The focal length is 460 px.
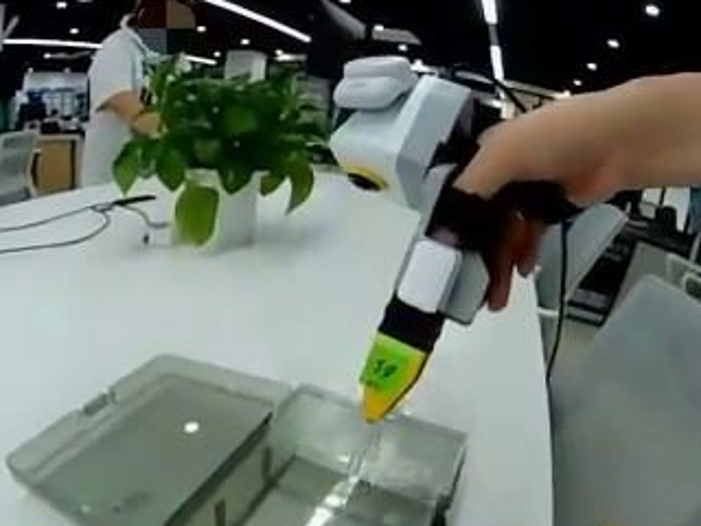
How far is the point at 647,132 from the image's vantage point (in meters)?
0.20

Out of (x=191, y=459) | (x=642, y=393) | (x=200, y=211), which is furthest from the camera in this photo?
(x=200, y=211)

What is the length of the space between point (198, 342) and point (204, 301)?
10.6cm

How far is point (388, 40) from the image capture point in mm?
5001

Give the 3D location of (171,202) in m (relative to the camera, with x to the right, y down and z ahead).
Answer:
(-0.418, -0.153, 1.034)

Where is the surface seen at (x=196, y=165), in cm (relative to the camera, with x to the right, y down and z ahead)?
(-22.5, -15.0, 64.9)

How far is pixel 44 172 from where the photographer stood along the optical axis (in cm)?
357.5

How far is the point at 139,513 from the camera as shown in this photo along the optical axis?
0.19 m

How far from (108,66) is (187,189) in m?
1.03

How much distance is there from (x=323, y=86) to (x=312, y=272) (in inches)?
60.54

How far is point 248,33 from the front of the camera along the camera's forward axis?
5.11m

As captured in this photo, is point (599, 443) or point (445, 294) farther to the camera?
point (599, 443)

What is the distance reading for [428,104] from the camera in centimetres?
23.1

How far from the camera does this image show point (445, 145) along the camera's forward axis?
0.23 m

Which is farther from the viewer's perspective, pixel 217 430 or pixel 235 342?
pixel 235 342

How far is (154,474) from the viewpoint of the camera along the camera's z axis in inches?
8.67

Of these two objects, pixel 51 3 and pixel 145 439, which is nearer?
pixel 145 439

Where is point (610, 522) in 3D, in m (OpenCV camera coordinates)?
(0.173, 0.158, 0.229)

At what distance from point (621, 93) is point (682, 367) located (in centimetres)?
21.1

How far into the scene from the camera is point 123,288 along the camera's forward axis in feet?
1.72

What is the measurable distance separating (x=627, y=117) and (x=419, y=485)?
0.25 meters

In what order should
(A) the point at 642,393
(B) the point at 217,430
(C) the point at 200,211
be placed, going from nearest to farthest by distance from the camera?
(B) the point at 217,430, (A) the point at 642,393, (C) the point at 200,211

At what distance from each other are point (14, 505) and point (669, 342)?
483 mm
